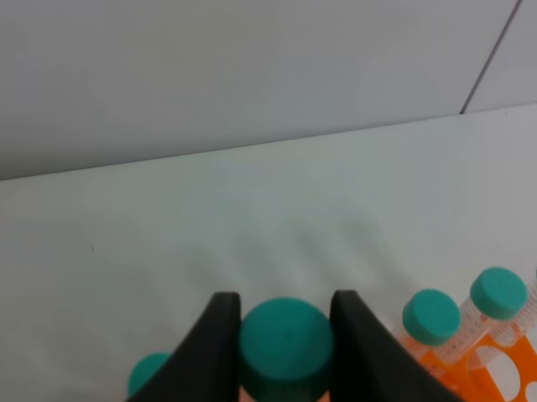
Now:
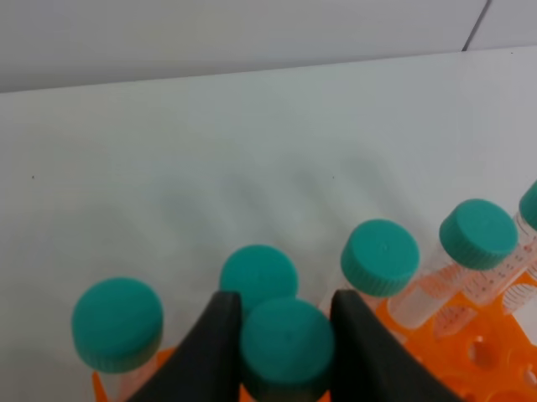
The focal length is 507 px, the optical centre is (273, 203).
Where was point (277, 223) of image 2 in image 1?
[284, 280]
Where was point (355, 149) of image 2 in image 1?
[356, 210]
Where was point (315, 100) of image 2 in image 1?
[322, 163]
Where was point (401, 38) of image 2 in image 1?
[402, 104]
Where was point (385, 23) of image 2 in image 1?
[387, 93]
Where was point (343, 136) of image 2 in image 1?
[346, 198]
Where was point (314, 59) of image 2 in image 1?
[323, 124]
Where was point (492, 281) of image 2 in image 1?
[456, 348]
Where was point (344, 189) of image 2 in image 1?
[344, 249]
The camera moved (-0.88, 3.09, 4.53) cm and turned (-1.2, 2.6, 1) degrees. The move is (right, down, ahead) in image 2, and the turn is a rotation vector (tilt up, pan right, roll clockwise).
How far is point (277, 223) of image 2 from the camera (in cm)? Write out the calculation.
In image 1: (284, 280)
Lens distortion: small
With the camera's turn undone = (284, 280) rotated by (1.2, -2.6, -1) degrees = (262, 269)
Shift in y = 269 - 223 = 46 px
Pixels from centre = 269 - 203 = 66 px
Depth = (focal length × move down - pixels from centre × move ahead) / shift = (507 × 3.09 - 66 × 4.53) / 46 = (1566.63 - 298.98) / 46 = 1267.65 / 46 = 27.6 cm
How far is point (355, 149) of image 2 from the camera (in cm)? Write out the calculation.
In image 1: (356, 210)
Lens distortion: small
With the camera's turn undone = (356, 210) rotated by (1.2, -2.6, -1) degrees = (333, 198)
Shift in y = 198 - 149 = 49 px
Pixels from centre = 198 - 203 = -5 px
Depth = (focal length × move down - pixels from centre × move ahead) / shift = (507 × 3.09 - (-5) × 4.53) / 49 = (1566.63 - (-22.65)) / 49 = 1589.28 / 49 = 32.4 cm
